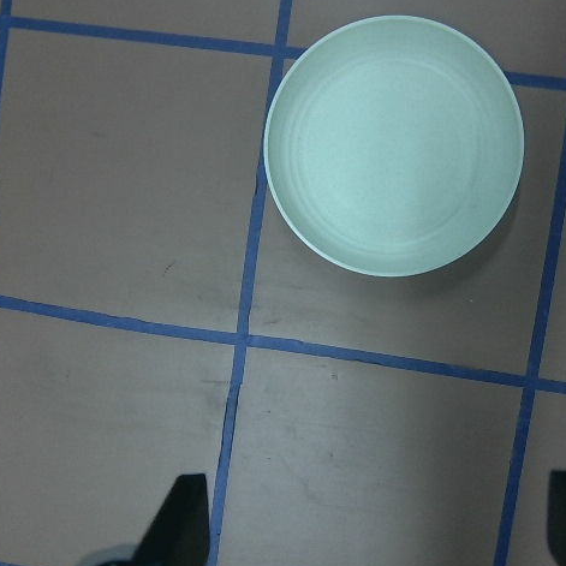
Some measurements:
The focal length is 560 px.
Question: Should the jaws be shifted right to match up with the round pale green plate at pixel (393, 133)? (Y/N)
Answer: Y

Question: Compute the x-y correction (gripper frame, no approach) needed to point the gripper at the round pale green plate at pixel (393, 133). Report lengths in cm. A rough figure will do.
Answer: right 4 cm and up 15 cm

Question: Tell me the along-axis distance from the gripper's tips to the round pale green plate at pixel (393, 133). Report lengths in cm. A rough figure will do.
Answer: 31 cm

